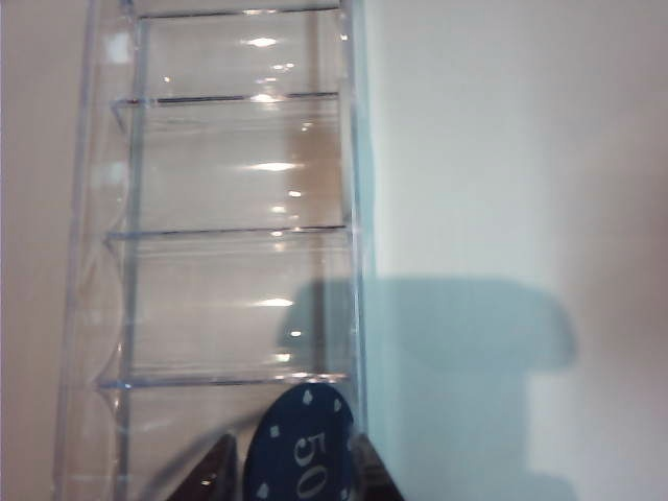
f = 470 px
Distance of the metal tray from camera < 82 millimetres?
Not found.
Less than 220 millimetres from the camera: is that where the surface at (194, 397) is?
Yes.
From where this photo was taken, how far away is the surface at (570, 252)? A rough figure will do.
About 142 millimetres.
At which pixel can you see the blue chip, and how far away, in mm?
(300, 450), 106 millimetres
